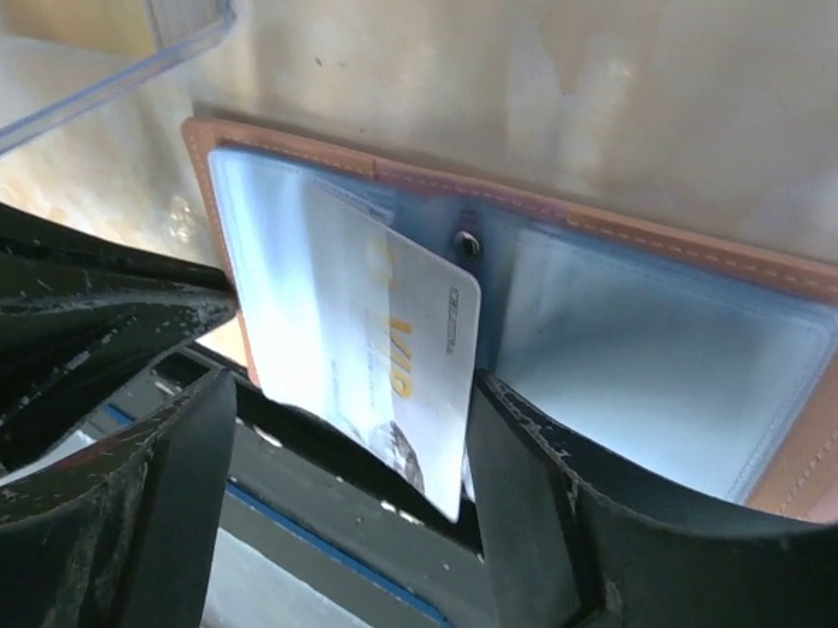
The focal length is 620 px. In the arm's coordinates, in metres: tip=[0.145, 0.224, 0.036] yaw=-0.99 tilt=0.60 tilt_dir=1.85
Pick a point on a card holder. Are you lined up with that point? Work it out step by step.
Card holder: at (717, 353)
Going straight down, the gripper lands at: (381, 342)
Offset right in the image ≈ 0.070 m
Offset up in the image ≈ 0.028 m
Image right, in the arm's axes = (cos(yaw), sin(yaw)) = (cos(-0.99), sin(-0.99)) = (0.549, -0.836)
Image up, in the arm's axes = (-sin(yaw), cos(yaw)) = (0.836, 0.549)
Move = offset right × image right + offset up × image up = 0.070 × (0.549, -0.836) + 0.028 × (0.836, 0.549) = (0.062, -0.043) m
Target = tip + move = (0.145, 0.224) + (0.062, -0.043) = (0.207, 0.181) m
Length of the move = √(0.062² + (-0.043)²) = 0.075 m
Lined up (within 0.02 m)? 0.075 ≥ 0.02, so no
